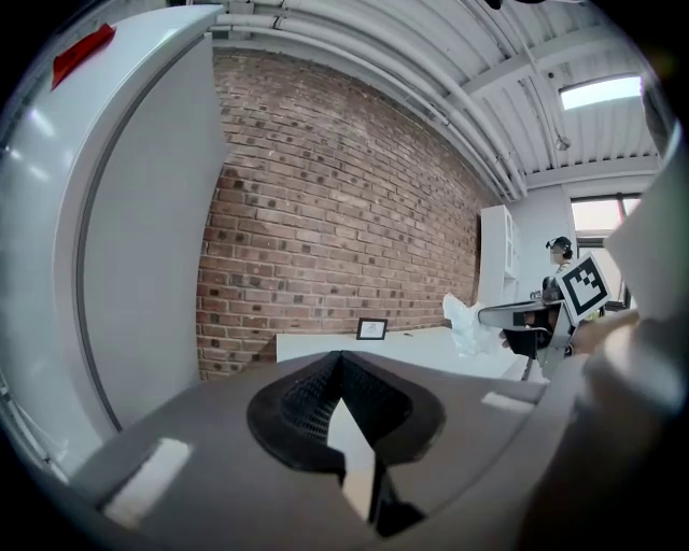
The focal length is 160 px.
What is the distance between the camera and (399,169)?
3.104ft

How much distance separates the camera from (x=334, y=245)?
30.96 inches

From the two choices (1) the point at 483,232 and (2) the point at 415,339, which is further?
(1) the point at 483,232

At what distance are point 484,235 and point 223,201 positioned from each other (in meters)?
2.14

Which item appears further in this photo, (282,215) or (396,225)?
(396,225)

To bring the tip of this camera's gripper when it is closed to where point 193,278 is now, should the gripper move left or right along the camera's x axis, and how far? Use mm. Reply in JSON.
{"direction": "left", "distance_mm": 530}

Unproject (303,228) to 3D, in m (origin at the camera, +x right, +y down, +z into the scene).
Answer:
(-0.174, -0.204, 0.720)

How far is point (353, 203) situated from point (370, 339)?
28.04 inches

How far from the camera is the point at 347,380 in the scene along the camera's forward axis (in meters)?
0.10

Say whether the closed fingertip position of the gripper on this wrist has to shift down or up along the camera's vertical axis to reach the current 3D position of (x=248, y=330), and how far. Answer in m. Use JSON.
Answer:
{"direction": "down", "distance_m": 0.204}

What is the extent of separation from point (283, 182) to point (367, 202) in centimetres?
45.2

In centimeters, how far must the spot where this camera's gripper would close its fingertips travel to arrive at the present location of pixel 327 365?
2.4

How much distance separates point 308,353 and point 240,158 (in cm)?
89.2

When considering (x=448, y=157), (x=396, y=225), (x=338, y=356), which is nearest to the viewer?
(x=338, y=356)

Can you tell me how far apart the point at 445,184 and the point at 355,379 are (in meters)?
1.64

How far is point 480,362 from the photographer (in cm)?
56.7

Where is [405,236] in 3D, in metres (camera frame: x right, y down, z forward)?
(0.410, -0.235, 0.977)

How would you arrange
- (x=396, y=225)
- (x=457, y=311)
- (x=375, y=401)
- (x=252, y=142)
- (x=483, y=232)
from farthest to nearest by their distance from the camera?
(x=483, y=232) > (x=396, y=225) > (x=252, y=142) > (x=457, y=311) > (x=375, y=401)

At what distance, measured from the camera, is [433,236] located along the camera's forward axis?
3.608 feet

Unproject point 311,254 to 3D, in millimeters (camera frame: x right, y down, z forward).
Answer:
(-136, -86, 742)

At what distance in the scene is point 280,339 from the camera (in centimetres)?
64.2

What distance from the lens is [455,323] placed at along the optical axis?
193 millimetres

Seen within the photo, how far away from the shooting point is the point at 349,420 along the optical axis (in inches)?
11.22

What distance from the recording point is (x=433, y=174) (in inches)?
43.32

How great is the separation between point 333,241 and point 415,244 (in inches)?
22.99

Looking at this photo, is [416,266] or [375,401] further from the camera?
[416,266]

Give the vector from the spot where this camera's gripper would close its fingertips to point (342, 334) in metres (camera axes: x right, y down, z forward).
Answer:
(0.002, 0.269, 0.708)
